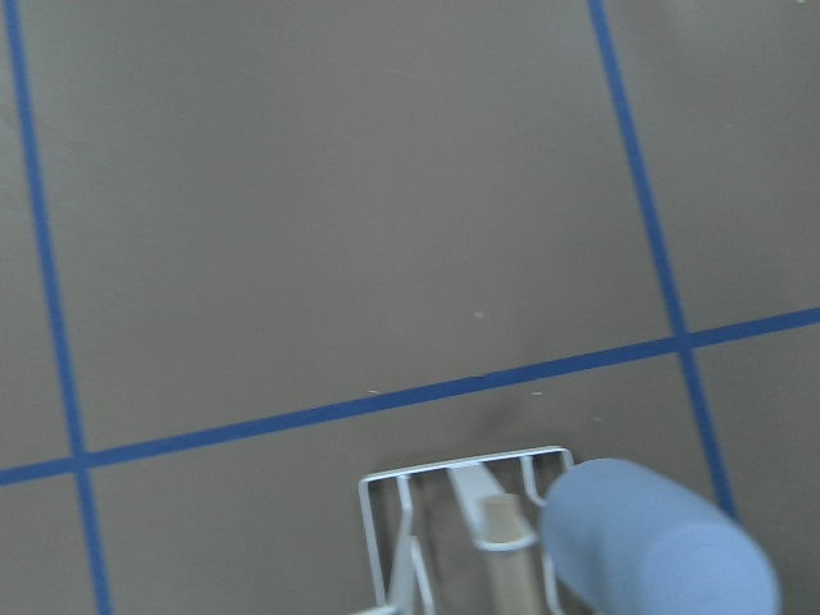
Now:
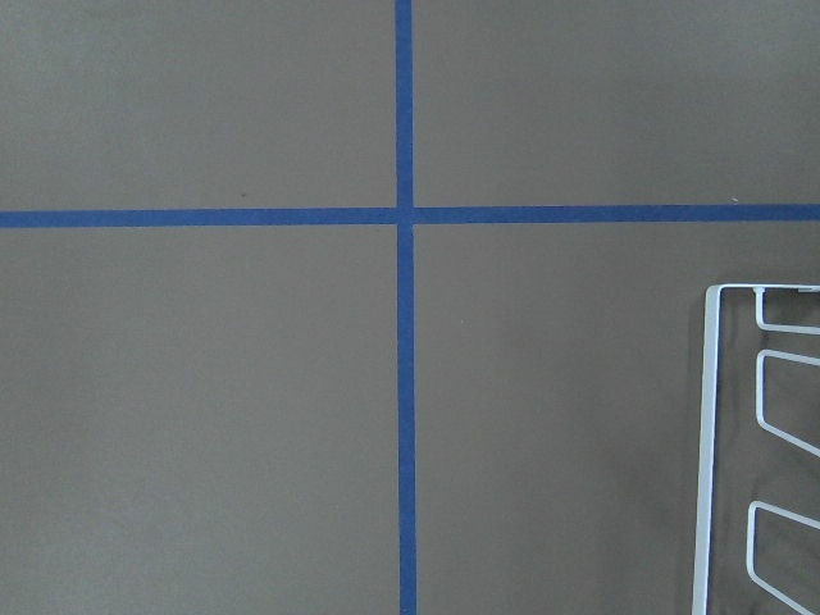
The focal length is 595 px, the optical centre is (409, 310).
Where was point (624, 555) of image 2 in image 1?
out of view
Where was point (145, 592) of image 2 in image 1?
out of view
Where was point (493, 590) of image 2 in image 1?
out of view
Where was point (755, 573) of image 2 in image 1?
out of view
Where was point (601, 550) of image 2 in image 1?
out of view
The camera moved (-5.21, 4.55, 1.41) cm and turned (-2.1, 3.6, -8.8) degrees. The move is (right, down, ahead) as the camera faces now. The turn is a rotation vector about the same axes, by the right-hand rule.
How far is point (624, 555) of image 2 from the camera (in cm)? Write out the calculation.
In image 1: out of view, so can't triangulate
Depth ≈ 36.2 cm
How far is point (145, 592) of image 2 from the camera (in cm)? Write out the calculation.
In image 1: out of view, so can't triangulate
Depth ≈ 37.2 cm
